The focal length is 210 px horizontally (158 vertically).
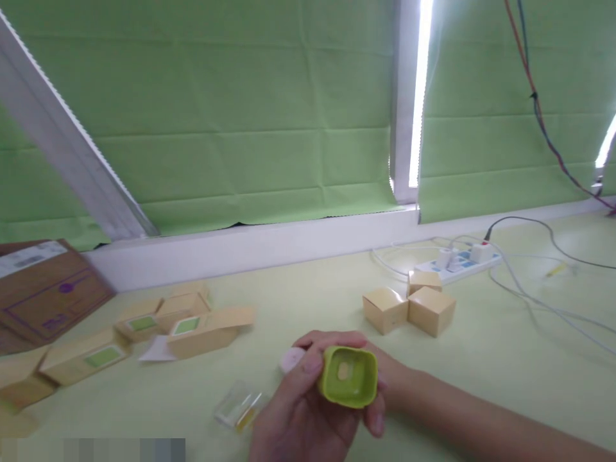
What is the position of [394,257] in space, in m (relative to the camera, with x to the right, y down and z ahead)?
(0.246, 0.098, 0.559)

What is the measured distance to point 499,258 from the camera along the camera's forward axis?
1.407 feet

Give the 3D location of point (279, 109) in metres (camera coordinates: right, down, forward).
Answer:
(-0.062, -0.373, 0.504)

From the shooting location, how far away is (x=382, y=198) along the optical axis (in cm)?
66.4

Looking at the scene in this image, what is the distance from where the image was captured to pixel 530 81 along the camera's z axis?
1.553 feet

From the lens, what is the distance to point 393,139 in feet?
1.898

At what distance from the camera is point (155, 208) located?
620 mm

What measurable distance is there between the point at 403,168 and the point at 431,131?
13.4 centimetres

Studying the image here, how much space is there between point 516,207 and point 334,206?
2.011 feet

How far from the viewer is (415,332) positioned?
30.1 cm

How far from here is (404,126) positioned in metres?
0.556

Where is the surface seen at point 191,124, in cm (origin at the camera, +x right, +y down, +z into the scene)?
(-25.7, -31.7, 51.4)

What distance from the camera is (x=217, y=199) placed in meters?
0.613

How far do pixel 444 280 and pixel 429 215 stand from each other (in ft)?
0.955

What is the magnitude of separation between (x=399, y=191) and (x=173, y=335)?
2.262ft

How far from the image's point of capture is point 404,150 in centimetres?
58.4

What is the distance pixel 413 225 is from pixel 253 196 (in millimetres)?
487
